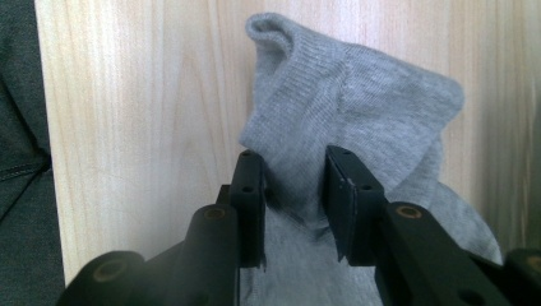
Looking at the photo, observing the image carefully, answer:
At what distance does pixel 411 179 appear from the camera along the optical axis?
0.102m

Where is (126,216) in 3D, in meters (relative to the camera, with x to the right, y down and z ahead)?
(-0.071, 0.031, 0.137)

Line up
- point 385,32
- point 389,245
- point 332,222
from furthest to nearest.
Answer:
point 385,32, point 332,222, point 389,245

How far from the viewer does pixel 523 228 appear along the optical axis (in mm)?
127

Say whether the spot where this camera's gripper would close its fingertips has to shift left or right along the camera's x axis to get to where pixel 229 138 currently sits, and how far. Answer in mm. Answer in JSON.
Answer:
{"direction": "left", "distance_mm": 28}

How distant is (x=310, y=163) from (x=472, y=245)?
2.78 inches

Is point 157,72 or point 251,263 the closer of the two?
point 251,263

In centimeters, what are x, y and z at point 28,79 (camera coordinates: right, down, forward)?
(-18.9, -5.8, 21.6)

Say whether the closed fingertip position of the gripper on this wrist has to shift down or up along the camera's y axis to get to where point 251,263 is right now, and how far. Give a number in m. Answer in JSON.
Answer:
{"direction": "down", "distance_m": 0.021}

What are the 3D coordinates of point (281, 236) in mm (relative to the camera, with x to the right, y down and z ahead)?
(5, 32, 107)

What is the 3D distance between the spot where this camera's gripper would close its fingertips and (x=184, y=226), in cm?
6.3

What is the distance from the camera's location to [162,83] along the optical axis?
0.129 metres

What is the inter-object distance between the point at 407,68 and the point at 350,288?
3.36 inches

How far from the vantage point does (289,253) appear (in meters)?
0.108

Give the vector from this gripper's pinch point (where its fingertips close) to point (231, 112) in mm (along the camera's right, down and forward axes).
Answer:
(-27, -27, 17)

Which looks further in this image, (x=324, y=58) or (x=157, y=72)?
(x=157, y=72)

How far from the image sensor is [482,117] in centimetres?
12.3

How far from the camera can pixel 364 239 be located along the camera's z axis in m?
0.074

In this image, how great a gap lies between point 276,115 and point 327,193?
3.2 centimetres

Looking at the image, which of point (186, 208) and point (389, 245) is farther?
point (186, 208)

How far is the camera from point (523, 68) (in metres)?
0.120

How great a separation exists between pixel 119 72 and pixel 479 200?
0.584ft

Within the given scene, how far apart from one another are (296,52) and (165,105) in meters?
0.072

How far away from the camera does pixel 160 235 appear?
13.8 cm

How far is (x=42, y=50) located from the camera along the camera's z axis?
0.424 feet

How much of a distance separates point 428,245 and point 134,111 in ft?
0.420

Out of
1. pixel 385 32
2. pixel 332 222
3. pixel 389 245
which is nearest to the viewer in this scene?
pixel 389 245
